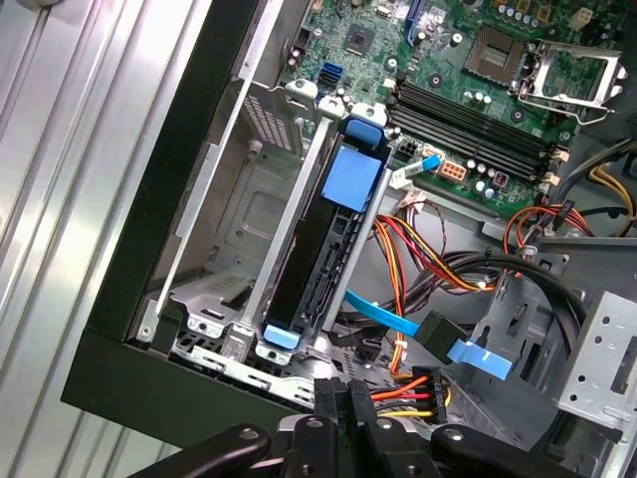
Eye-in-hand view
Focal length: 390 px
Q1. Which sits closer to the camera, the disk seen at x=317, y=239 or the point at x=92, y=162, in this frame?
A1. The disk seen at x=317, y=239 is the nearer one.

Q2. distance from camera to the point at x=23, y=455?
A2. Depth: 0.350 m.

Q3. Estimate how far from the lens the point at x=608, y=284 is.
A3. Approximately 0.231 m.

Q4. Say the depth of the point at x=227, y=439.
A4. The point at x=227, y=439 sits about 0.098 m away.

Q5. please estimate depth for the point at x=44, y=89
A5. 0.341 m from the camera.

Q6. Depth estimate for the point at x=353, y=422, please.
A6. It's roughly 0.122 m from the lens.

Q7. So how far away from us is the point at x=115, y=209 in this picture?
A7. It's 0.346 m away.

